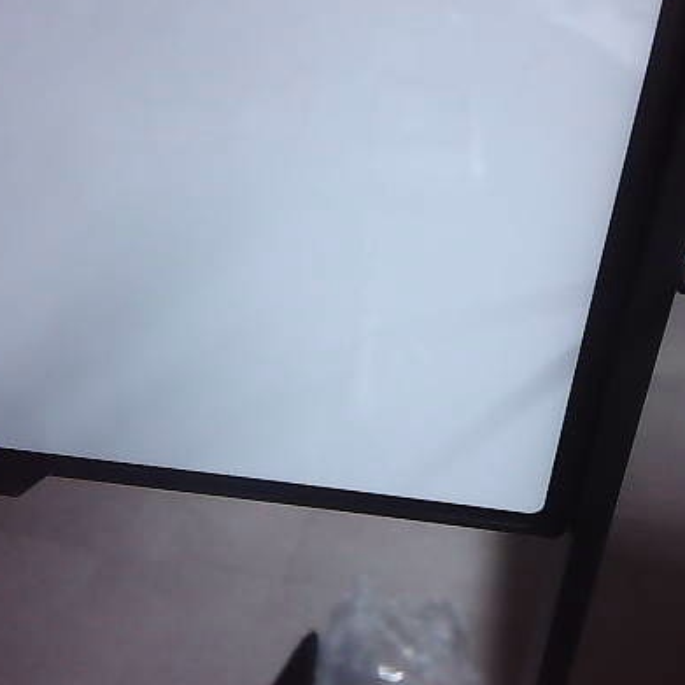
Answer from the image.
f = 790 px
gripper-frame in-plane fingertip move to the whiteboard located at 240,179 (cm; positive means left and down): [8.3, 6.5]
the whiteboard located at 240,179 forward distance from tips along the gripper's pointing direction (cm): 32.8
